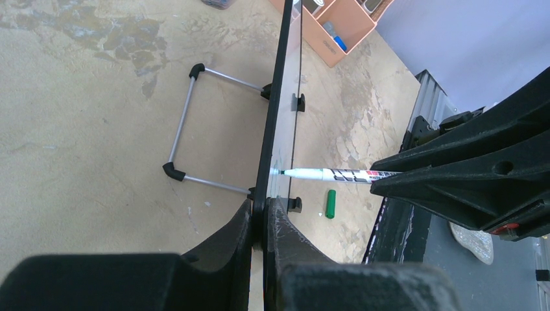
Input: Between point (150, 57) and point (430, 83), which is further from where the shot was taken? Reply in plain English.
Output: The farther one is point (430, 83).
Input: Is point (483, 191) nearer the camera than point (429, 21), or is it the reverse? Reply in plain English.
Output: Point (483, 191) is nearer.
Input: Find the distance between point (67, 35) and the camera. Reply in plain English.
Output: Roughly 0.292 m from the viewpoint.
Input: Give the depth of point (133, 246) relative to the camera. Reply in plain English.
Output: 0.261 m or so.
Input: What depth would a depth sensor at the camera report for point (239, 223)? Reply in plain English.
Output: The depth is 0.107 m.
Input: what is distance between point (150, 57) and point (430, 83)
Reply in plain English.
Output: It's about 0.702 m.
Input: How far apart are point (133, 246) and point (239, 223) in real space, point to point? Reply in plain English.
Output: Approximately 0.204 m.
